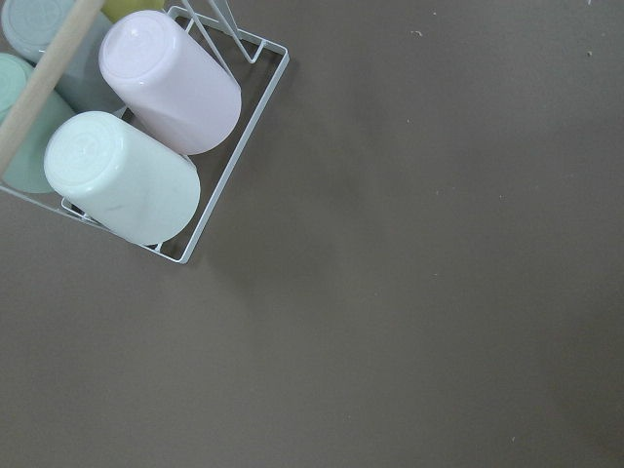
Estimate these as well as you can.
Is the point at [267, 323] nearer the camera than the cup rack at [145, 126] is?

No

